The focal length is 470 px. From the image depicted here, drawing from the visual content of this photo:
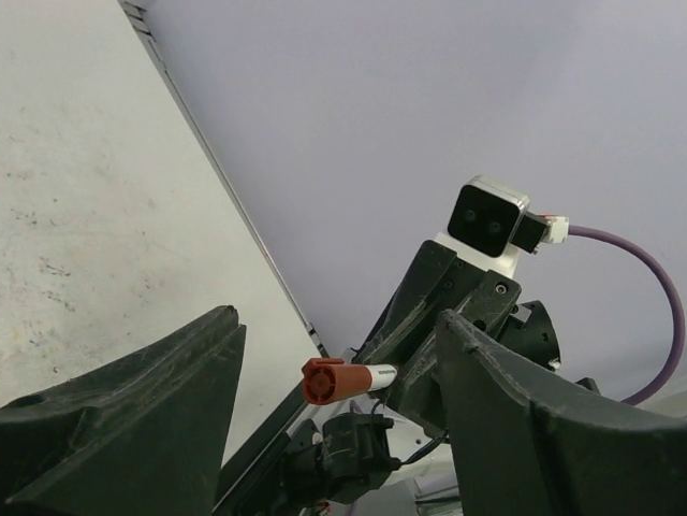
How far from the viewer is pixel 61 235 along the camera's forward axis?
0.478m

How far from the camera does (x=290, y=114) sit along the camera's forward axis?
0.809 metres

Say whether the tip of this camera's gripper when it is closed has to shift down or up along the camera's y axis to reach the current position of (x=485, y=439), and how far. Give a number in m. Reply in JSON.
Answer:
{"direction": "down", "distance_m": 0.018}

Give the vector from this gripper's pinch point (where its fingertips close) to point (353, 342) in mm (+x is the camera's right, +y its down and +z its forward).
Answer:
(21, 134, 695)

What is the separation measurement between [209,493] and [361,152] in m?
0.705

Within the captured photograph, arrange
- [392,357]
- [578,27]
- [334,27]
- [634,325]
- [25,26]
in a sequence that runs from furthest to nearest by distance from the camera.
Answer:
[334,27] > [634,325] > [578,27] > [25,26] > [392,357]

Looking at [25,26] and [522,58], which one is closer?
[25,26]

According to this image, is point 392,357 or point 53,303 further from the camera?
point 53,303

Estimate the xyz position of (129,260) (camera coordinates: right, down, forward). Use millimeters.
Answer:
(-246, 3, 536)

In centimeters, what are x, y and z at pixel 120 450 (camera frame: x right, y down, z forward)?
(-3.7, 3.2, 7.6)

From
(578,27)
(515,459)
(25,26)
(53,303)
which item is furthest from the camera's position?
(578,27)

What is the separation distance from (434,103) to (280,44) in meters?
0.284

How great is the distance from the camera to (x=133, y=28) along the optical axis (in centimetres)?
77.5

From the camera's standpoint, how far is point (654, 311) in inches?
27.38

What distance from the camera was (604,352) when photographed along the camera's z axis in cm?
72.9

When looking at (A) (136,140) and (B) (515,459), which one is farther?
(A) (136,140)

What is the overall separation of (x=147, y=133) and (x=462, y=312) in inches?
22.88

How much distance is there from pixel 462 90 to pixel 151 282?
1.729ft

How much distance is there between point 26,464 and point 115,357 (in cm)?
45.8

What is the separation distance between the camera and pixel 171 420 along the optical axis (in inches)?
3.77

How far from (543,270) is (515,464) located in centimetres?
72.2

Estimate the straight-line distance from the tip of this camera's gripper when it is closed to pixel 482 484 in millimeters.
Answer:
69

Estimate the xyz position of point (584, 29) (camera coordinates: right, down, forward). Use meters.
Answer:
(0.343, -0.325, 0.653)

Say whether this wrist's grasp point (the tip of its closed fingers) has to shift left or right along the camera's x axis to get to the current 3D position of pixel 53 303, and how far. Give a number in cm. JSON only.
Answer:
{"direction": "left", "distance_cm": 26.9}

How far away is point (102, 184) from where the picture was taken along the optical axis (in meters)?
0.558

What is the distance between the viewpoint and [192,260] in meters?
0.627

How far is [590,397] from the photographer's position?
78 millimetres
